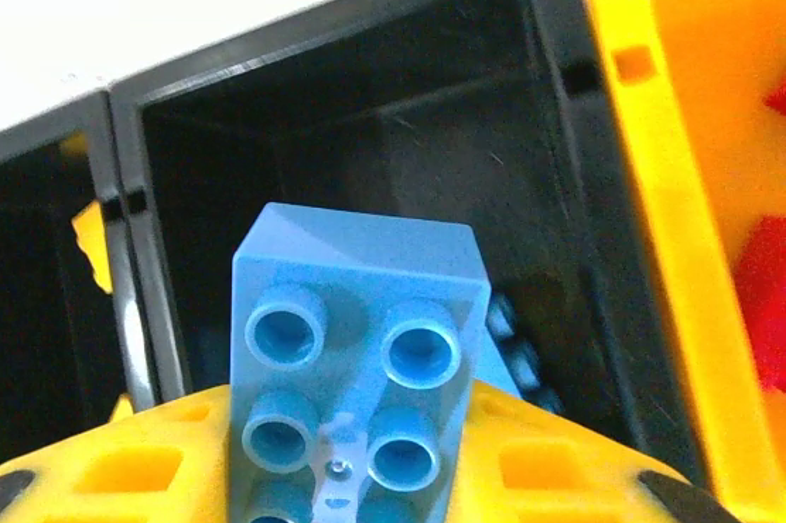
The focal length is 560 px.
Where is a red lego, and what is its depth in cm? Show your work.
Location: (762, 266)
Endpoints: (759, 222), (759, 378)
Span in pixels = 378 − 222 = 156 px
Actual span ≈ 4.4 cm
Distance = focal length × actual span / span in pixels = 560 × 4.4 / 156 = 15.8 cm
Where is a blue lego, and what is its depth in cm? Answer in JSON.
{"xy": [359, 331], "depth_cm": 7.0}
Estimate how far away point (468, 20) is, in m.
0.133
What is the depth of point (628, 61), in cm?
10.7
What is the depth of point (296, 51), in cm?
13.3
